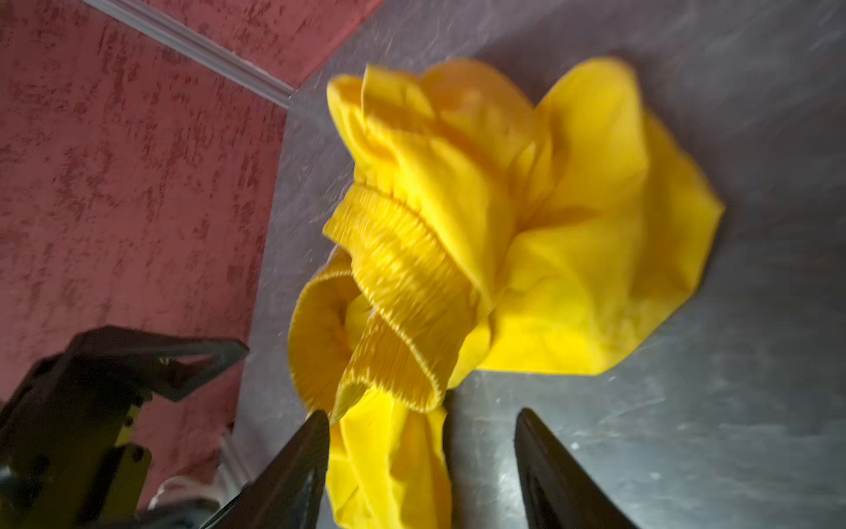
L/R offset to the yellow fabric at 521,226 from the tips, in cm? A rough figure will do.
6 centimetres right.
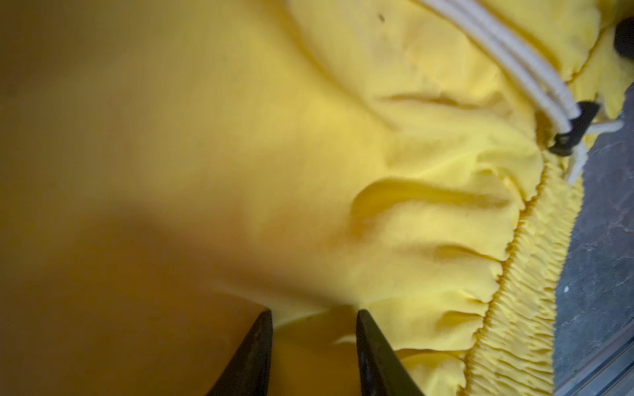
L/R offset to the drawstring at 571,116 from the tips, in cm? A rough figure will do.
12 centimetres right.
